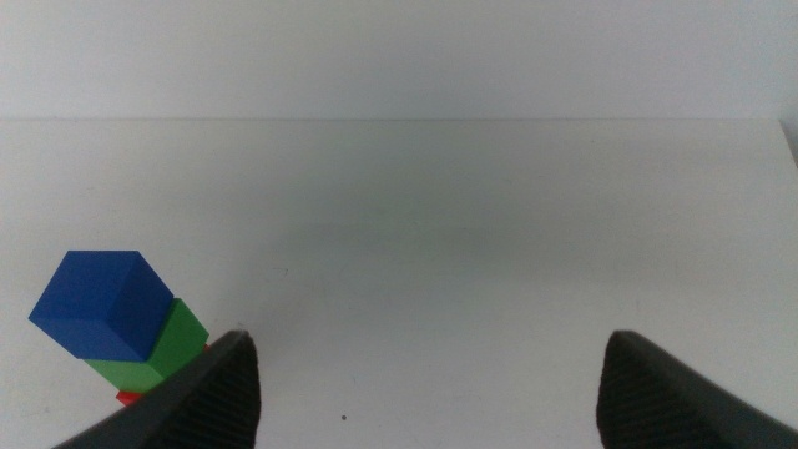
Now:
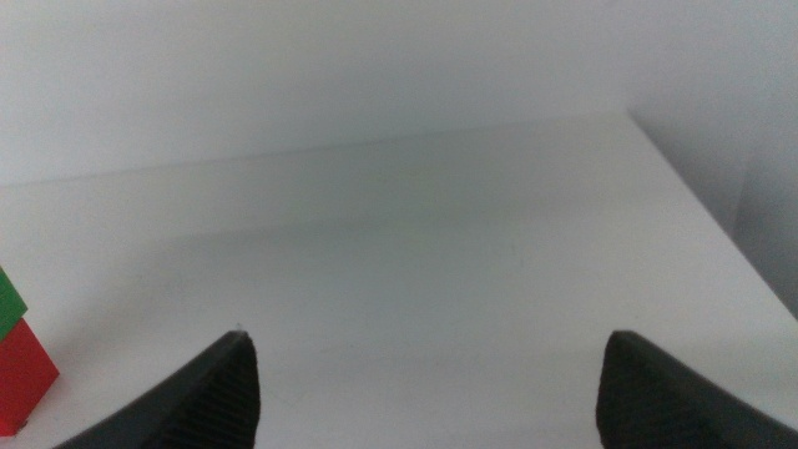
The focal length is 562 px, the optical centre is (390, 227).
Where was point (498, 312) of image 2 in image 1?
hidden
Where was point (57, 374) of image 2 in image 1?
hidden
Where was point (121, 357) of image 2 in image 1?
[282, 367]
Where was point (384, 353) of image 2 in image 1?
[515, 413]
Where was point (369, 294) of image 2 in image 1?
[500, 337]
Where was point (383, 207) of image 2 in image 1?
[512, 218]
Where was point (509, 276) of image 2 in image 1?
hidden
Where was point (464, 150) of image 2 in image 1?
[599, 145]
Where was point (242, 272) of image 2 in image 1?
[378, 282]
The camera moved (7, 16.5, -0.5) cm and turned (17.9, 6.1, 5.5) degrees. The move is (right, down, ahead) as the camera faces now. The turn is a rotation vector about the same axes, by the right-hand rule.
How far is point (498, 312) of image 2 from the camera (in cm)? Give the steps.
Match in image 1: hidden, so can't triangulate
Depth ≈ 37.5 cm
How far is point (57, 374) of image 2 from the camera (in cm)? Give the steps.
Match in image 1: hidden, so can't triangulate
Depth ≈ 37.9 cm
